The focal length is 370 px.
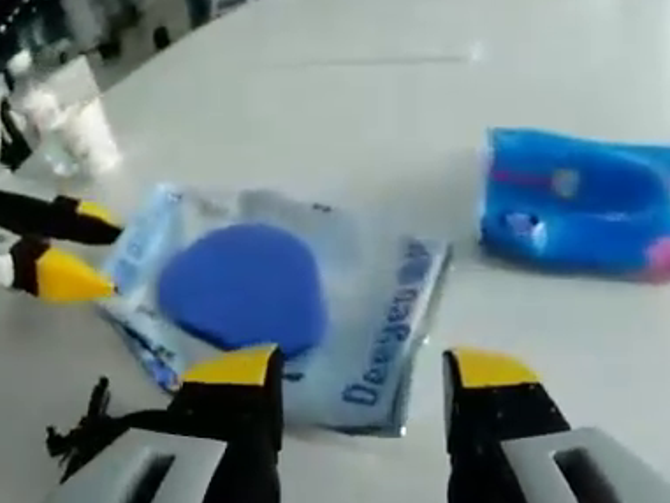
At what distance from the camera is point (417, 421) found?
0.468 feet

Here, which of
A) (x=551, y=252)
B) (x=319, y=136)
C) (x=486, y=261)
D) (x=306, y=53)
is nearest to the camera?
(x=551, y=252)

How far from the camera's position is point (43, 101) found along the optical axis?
327 mm

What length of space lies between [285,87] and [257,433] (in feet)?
1.286

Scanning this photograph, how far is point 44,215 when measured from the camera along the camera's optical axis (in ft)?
0.685

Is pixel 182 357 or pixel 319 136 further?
pixel 319 136

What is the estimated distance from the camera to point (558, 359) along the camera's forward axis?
139 millimetres

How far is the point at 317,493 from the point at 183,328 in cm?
11.5

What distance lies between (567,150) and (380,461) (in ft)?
0.572

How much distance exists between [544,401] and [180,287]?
194mm

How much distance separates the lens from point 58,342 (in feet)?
0.710

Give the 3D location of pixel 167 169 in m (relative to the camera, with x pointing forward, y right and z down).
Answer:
(0.331, -0.163, -0.074)

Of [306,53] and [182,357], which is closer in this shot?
[182,357]

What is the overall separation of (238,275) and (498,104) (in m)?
0.242

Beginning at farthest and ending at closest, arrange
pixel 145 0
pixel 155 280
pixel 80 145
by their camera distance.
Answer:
1. pixel 145 0
2. pixel 80 145
3. pixel 155 280

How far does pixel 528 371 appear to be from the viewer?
0.089 meters

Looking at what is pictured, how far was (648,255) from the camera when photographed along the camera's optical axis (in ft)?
0.460

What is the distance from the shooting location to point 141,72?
670 mm

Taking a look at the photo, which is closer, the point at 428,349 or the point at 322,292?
the point at 428,349

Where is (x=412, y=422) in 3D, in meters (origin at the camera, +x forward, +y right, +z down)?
(0.143, 0.031, 0.073)

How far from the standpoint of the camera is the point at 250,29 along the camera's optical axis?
0.661 m

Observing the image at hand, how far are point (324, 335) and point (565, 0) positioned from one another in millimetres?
644

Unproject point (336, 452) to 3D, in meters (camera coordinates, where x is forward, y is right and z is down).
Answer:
(0.142, 0.000, 0.086)
